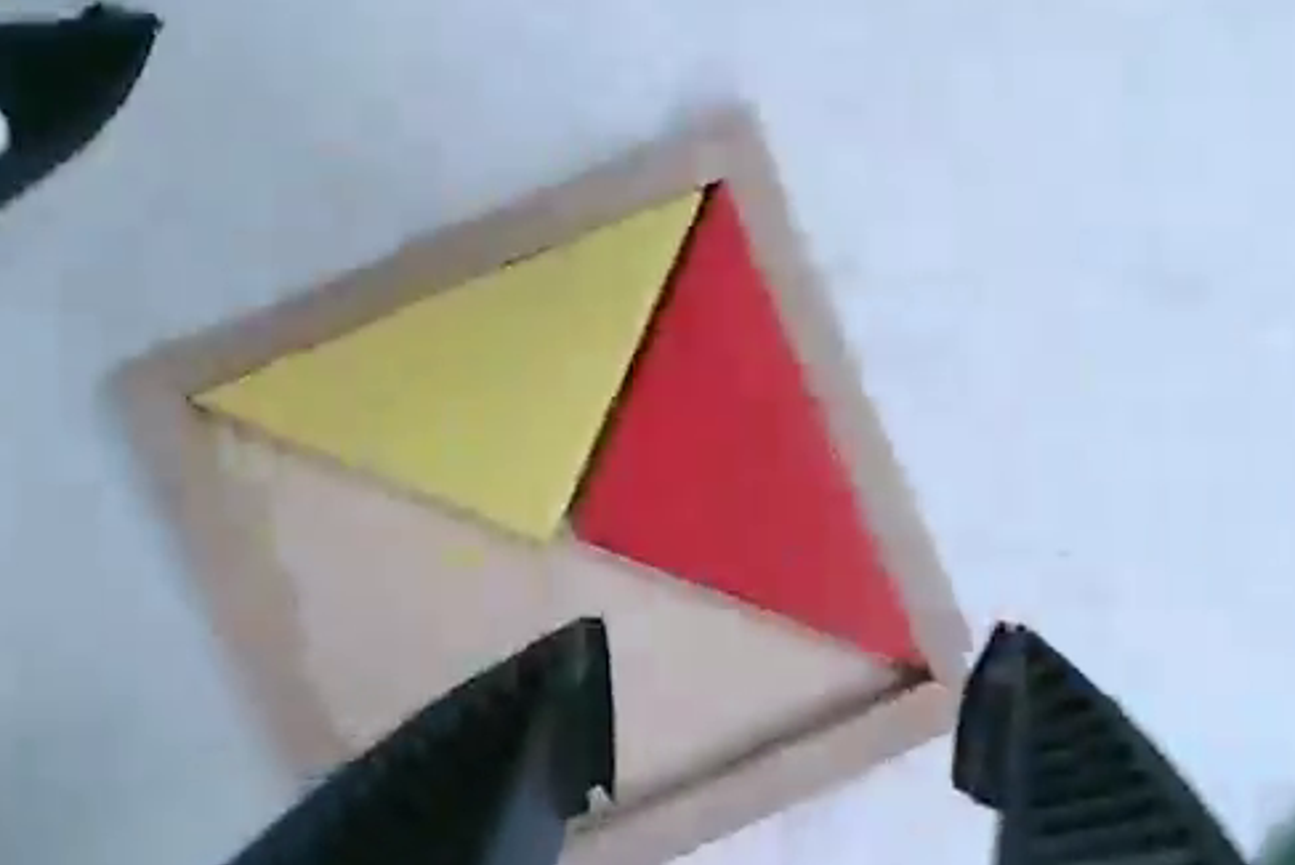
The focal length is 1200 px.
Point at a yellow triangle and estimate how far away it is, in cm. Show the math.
Pixel: (482, 363)
Opposite edges: (443, 291), (543, 541)
Size in the image = sqrt((543 - 443)^2 + (541 - 291)^2) = 269 px
Physical size ≈ 4.9 cm
Distance from the camera = focal length * physical size / size in the image = 1200 * 4.9 / 269 = 21.9 cm
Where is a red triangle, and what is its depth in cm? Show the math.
Pixel: (721, 443)
Opposite edges: (574, 528), (828, 418)
Size in the image = sqrt((828 - 574)^2 + (528 - 418)^2) = 277 px
Physical size ≈ 5.1 cm
Distance from the camera = focal length * physical size / size in the image = 1200 * 5.1 / 277 = 22.1 cm
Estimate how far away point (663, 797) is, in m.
0.222
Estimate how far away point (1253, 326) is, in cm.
22.9
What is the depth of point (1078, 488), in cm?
22.7
